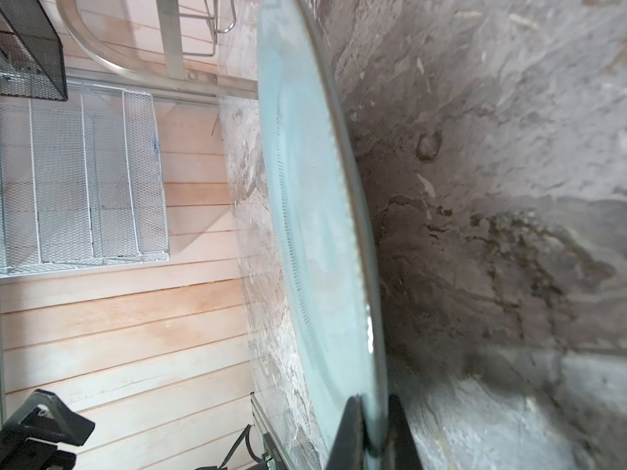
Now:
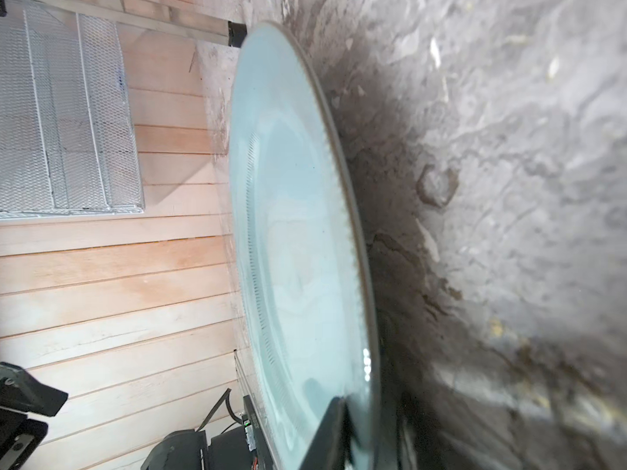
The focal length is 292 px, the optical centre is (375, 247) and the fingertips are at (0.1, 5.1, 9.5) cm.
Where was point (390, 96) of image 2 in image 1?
[393, 100]
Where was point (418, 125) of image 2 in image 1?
[413, 112]
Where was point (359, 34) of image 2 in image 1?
[369, 67]
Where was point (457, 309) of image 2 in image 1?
[450, 223]
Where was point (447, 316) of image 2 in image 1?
[445, 231]
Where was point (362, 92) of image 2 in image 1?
[373, 104]
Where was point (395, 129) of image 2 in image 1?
[398, 120]
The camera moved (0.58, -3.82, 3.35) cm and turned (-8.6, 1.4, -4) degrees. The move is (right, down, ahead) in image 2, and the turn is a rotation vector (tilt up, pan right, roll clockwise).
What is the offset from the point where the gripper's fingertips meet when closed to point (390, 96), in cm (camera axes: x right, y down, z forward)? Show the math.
In image 1: (393, 100)
Lens distortion: small, but non-square pixels can throw off triangulation
Estimated depth: about 8.7 cm
Right of the camera: about 0.5 cm
Down from the camera: about -4.2 cm
Offset = (right, down, depth) - fingertips = (0.5, -4.2, 8.7) - (0.1, 5.1, 9.5) = (0.4, -9.3, -0.8) cm
Is that point where the fingertips would close? no
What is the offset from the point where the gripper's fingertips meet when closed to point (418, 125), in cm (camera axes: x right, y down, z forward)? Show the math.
In image 1: (413, 112)
Lens distortion: small, but non-square pixels can throw off triangulation
Estimated depth: about 7.9 cm
Right of the camera: about 1.2 cm
Down from the camera: about -3.1 cm
Offset = (right, down, depth) - fingertips = (1.2, -3.1, 7.9) - (0.1, 5.1, 9.5) = (1.1, -8.2, -1.6) cm
Is that point where the fingertips would close? no
